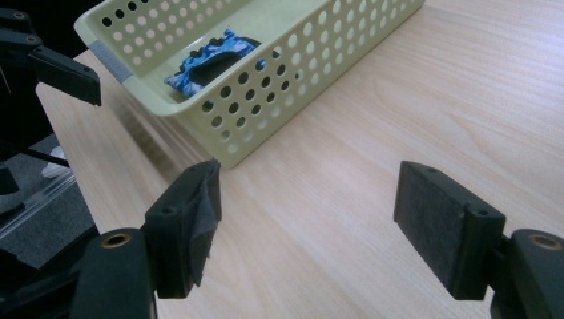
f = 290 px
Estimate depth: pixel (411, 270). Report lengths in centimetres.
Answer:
approx. 16.7 centimetres
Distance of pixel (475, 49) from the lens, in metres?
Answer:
approx. 0.245 metres
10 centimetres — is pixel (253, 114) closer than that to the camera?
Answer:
no
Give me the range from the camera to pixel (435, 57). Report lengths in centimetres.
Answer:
approx. 25.1 centimetres
